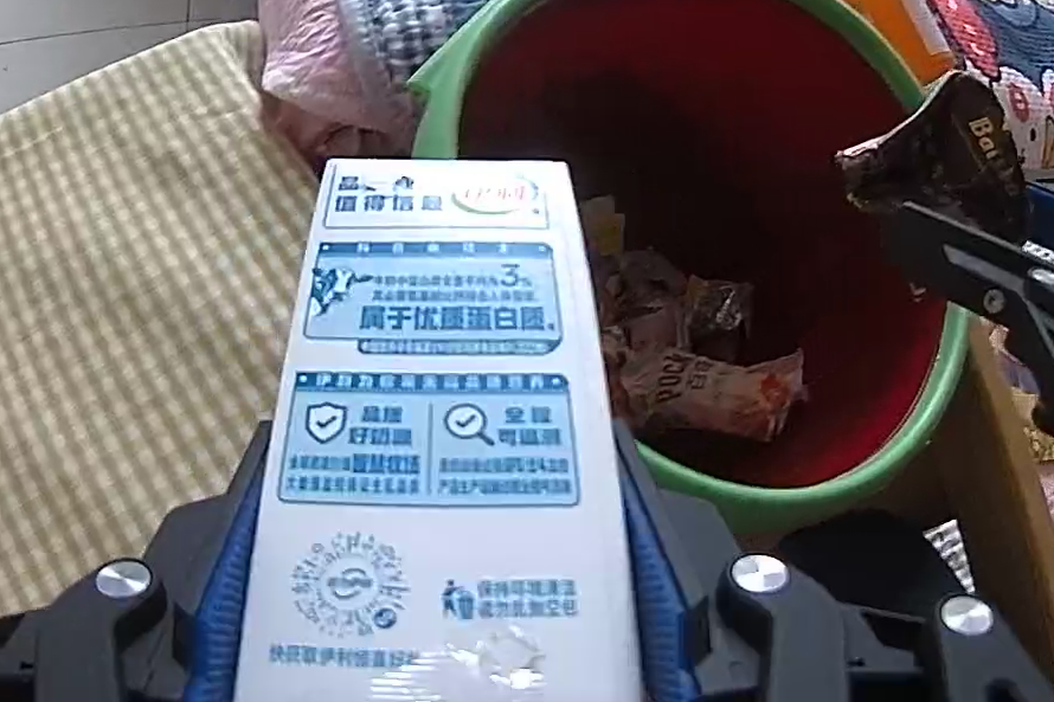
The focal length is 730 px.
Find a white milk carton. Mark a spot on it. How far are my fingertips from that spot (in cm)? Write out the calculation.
Where the fingertips would meet: pixel (443, 443), depth ≈ 13.1 cm
White milk carton: pixel (438, 598), depth ≈ 8.5 cm
Ahead = object depth - fingertip depth = 8.5 - 13.1 = -4.6 cm
Right of the fingertips ≈ 0.0 cm
Down from the fingertips ≈ 0.9 cm
Distance = √(ahead² + right² + down²) = √((-4.6)² + 0.0² + 0.9²) = 4.7 cm
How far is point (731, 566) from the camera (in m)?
0.077
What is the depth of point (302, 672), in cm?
7.7
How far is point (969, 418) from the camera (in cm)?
26.3
